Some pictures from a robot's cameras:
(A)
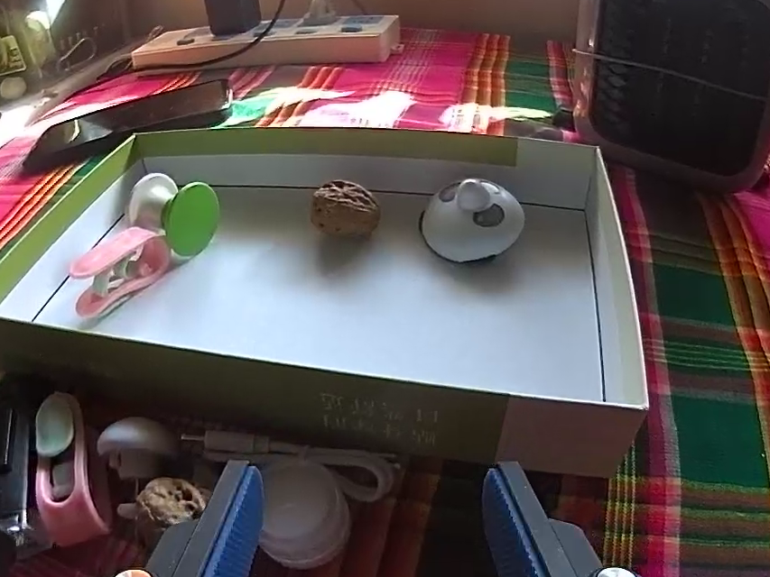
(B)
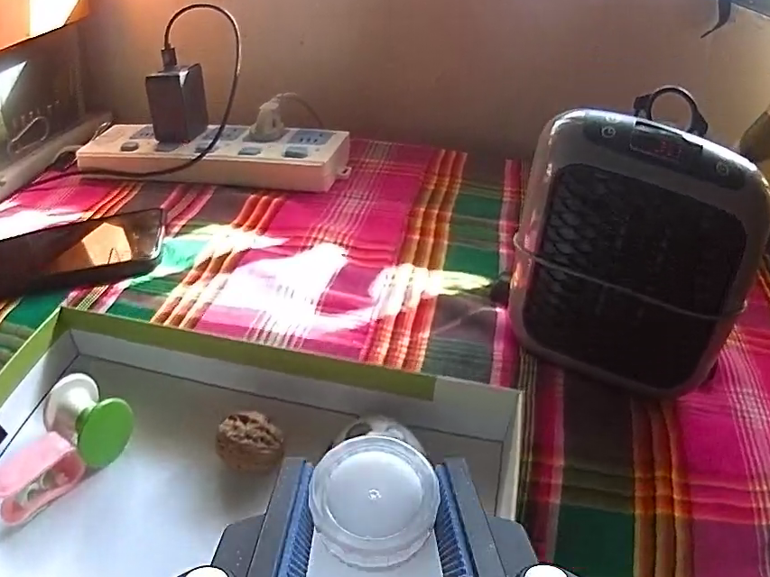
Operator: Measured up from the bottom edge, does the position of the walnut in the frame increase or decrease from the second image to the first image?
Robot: increase
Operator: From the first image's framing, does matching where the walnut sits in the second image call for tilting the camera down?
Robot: no
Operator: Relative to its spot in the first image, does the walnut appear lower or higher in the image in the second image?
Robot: lower
